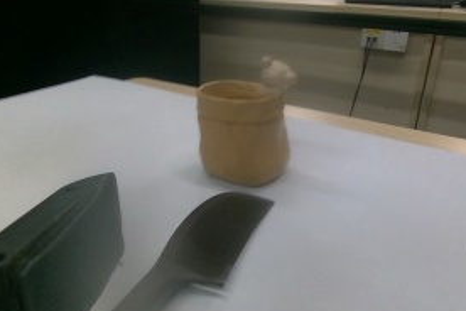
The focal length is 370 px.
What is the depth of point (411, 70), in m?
1.423
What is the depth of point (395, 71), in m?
1.451
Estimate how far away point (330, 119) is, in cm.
54.6
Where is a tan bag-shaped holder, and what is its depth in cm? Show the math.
Position in the image: (240, 107)
Edge pixels: (201, 133), (286, 133)
Apparent size = 286 - 201 = 85 px
Real size: about 7.4 cm
Distance from the camera = focal length * real size / apparent size = 370 * 7.4 / 85 = 32.2 cm
